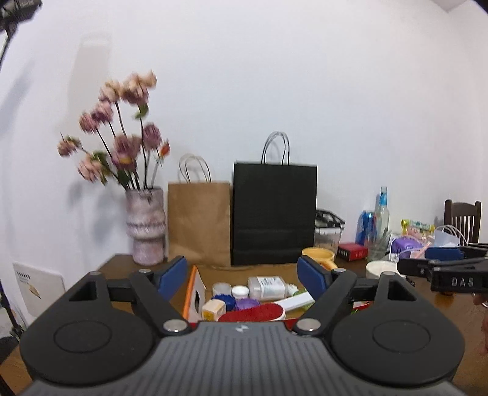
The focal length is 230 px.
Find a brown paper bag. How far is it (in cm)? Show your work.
Location: (199, 208)
Edges: (167, 210), (230, 211)
Size in the image = sqrt((230 - 167)**2 + (211 - 210)**2) = 63 px
Physical size ~ 20.9 cm
Depth = focal length * physical size / size in the image = 230 * 20.9 / 63 = 76.3 cm
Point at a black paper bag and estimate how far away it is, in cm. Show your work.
Location: (275, 198)
Edges: (233, 198), (316, 199)
Size in the image = sqrt((316 - 233)**2 + (199 - 198)**2) = 83 px
Physical size ~ 25.7 cm
Depth = focal length * physical size / size in the image = 230 * 25.7 / 83 = 71.2 cm
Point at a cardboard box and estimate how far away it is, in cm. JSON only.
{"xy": [204, 277], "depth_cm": 53.6}
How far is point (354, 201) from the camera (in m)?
0.821
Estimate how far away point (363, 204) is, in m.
0.826
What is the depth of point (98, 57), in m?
0.655
